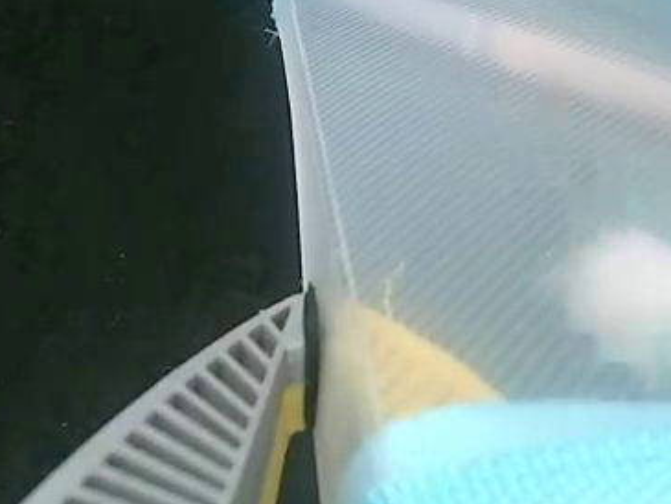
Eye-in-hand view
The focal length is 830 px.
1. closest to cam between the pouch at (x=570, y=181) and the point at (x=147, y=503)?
the point at (x=147, y=503)
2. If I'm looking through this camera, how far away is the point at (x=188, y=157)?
27.1 cm
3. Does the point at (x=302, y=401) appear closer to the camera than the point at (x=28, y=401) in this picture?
yes
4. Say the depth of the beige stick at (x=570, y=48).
25.9 cm
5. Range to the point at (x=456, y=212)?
21.6 cm
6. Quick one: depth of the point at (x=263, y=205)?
26.7 cm
